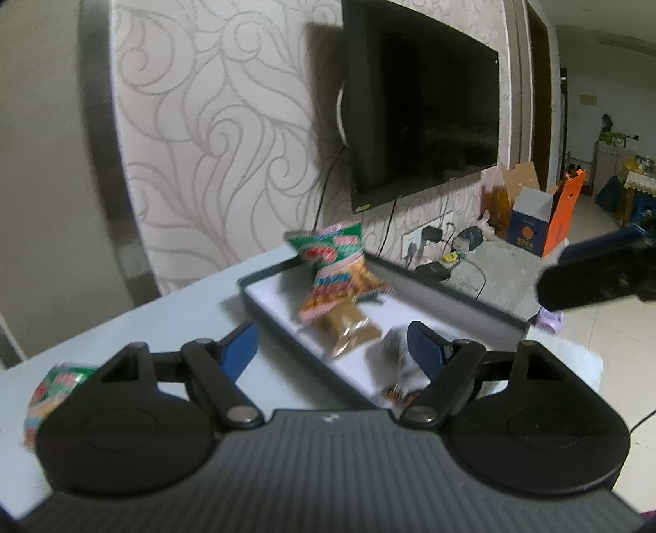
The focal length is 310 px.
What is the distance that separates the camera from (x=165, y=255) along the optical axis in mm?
515

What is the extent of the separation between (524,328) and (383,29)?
67.7 centimetres

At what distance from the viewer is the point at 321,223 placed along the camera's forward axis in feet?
2.444

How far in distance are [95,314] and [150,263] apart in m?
0.142

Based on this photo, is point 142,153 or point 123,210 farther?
point 142,153

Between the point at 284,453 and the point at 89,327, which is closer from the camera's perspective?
the point at 284,453

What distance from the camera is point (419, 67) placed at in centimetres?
68.3

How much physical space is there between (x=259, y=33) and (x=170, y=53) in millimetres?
187

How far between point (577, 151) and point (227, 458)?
207.68 inches

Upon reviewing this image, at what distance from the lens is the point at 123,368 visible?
2.77 inches

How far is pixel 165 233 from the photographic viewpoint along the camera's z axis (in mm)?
504

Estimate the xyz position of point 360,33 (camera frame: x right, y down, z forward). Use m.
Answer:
(0.059, -0.474, 0.532)

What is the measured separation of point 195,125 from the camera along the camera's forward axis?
47.7 cm

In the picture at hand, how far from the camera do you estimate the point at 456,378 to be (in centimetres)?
7.4

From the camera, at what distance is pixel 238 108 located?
1.702 feet

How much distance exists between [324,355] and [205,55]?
533 millimetres

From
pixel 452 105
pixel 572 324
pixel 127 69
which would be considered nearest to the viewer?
pixel 127 69

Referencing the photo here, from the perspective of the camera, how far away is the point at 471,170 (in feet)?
3.395

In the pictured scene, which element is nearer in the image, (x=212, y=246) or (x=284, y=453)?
(x=284, y=453)

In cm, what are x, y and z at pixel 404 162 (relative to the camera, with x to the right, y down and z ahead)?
(18.4, -23.8, 75.6)

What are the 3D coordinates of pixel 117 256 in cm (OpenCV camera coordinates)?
(-34.7, 0.4, 40.3)

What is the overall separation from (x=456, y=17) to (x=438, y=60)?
0.433m

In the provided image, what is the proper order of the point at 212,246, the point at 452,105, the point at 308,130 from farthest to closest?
the point at 452,105, the point at 308,130, the point at 212,246
